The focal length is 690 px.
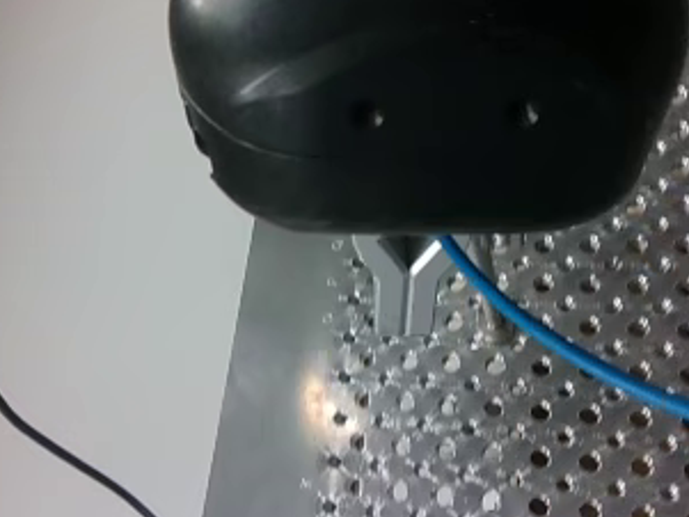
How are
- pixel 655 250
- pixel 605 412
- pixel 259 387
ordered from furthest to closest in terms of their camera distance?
pixel 259 387, pixel 655 250, pixel 605 412

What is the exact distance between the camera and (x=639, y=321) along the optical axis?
304 millimetres

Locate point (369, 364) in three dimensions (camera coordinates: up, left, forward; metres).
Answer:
(-0.051, -0.012, 0.334)

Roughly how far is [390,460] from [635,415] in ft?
0.349

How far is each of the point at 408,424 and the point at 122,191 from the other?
114.6 cm

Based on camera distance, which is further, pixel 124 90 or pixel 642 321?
pixel 124 90

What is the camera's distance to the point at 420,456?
1.015 ft

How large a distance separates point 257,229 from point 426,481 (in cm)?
15.8

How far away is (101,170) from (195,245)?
0.989 ft

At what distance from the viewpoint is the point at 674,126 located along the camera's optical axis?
1.096 feet

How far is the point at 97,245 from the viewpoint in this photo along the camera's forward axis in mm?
1301

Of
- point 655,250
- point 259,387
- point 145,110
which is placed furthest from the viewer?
point 145,110

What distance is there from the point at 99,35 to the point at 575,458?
1.496 meters

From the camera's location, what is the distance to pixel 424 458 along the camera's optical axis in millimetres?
308

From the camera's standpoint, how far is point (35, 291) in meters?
1.295

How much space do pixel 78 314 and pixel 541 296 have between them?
1084 mm

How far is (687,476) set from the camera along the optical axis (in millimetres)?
279

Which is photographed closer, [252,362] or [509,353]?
[509,353]

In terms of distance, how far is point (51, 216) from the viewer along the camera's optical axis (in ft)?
4.485

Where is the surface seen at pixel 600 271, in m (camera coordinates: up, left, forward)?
(-0.006, -0.117, 0.317)

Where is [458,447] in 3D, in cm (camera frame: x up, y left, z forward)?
(-8.3, -5.1, 30.6)

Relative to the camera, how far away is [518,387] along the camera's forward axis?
309mm

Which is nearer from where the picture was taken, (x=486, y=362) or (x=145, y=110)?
(x=486, y=362)
